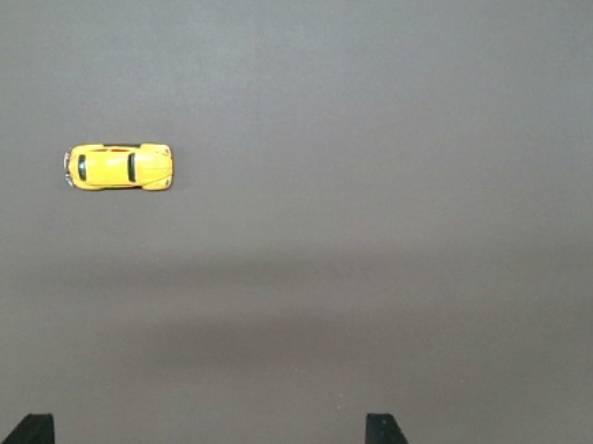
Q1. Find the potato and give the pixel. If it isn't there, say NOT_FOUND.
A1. NOT_FOUND

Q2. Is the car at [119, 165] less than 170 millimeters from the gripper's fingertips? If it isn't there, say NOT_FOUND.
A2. nope

